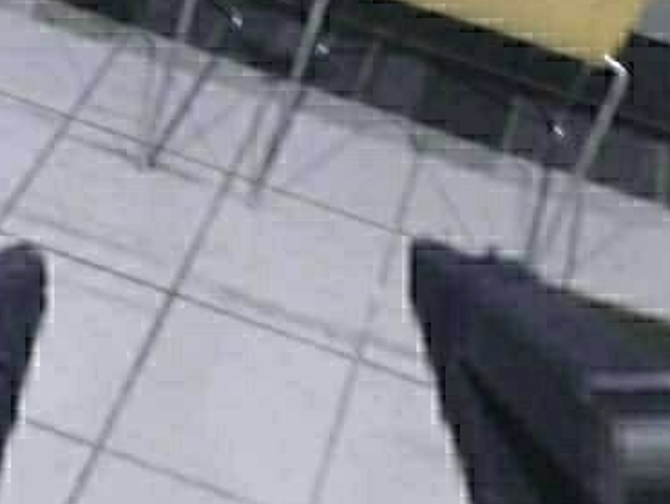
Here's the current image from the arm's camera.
Seen from the camera, the spot at pixel (116, 147) lies at a depth of 1.89 m.
Measured from the camera, the spot at pixel (330, 200) is 1.93 m away.
Between the spot at pixel (330, 200) and the spot at pixel (375, 104), the distance is 0.27 m.
Along the optical axis, the spot at pixel (375, 104) is offset behind the spot at pixel (234, 359) by 0.45 m.
